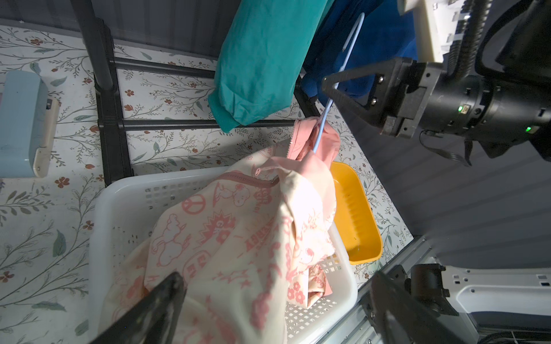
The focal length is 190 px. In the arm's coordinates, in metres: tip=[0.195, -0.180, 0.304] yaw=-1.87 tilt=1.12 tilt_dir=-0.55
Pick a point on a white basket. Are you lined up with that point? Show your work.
White basket: pixel (131, 204)
Going straight down, the gripper lands at: (192, 300)
Gap right in the picture ~ -0.112 m
Gap up in the picture ~ 0.099 m
Picture right, in the arm's axes = (cos(yaw), sin(yaw)) = (cos(-1.87), sin(-1.87)) = (-0.295, -0.956)
Picture up, in the arm's axes = (-sin(yaw), cos(yaw)) = (0.956, -0.295)
Move = gap right * picture right + gap up * picture up = -0.112 * (-0.295, -0.956) + 0.099 * (0.956, -0.295) = (0.128, 0.078) m
Target = tip + move = (0.195, -0.180) + (0.128, 0.078) = (0.323, -0.102) m
Length of the move = sqrt(0.128**2 + 0.078**2) = 0.150 m
Lined up (within 0.02 m)? 0.150 >= 0.02, so no
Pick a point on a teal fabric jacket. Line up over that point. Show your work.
Teal fabric jacket: pixel (272, 30)
Going straight down, the gripper lands at: (192, 300)
Gap right in the picture ~ -0.009 m, after correcting for the viewing angle (in raw pixels, the point is right of the landing spot)
Gap up in the picture ~ 0.225 m
Picture right, in the arm's axes = (cos(yaw), sin(yaw)) = (cos(-1.87), sin(-1.87)) = (-0.295, -0.956)
Picture up, in the arm's axes = (-sin(yaw), cos(yaw)) = (0.956, -0.295)
Move = gap right * picture right + gap up * picture up = -0.009 * (-0.295, -0.956) + 0.225 * (0.956, -0.295) = (0.218, -0.058) m
Target = tip + move = (0.195, -0.180) + (0.218, -0.058) = (0.413, -0.238) m
Length of the move = sqrt(0.218**2 + (-0.058)**2) = 0.226 m
Lined up before moving (within 0.02 m)? 0.226 >= 0.02, so no
